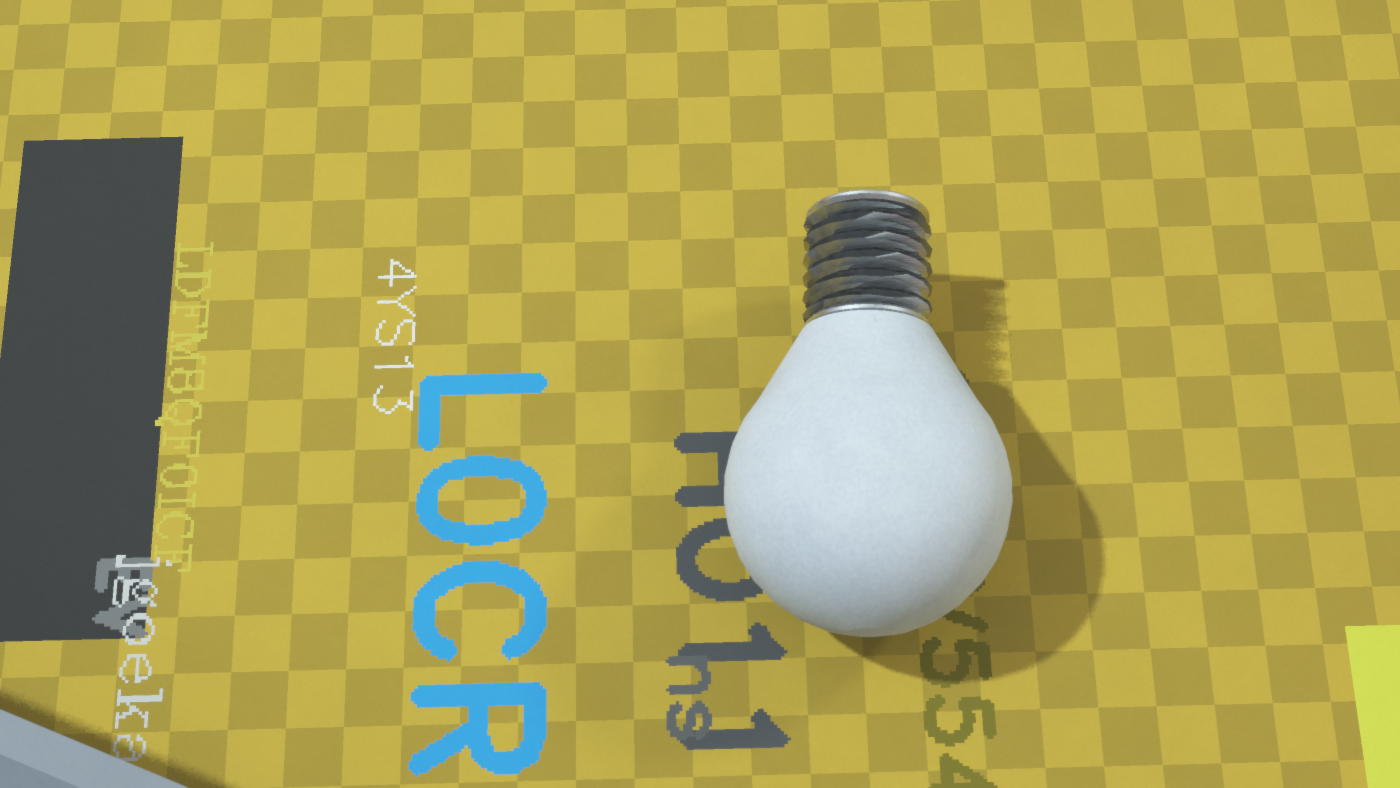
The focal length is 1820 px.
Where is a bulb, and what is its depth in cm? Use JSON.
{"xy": [867, 440], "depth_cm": 32.2}
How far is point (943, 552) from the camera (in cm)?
32.4
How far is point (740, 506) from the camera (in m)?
0.335
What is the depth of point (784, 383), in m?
0.339
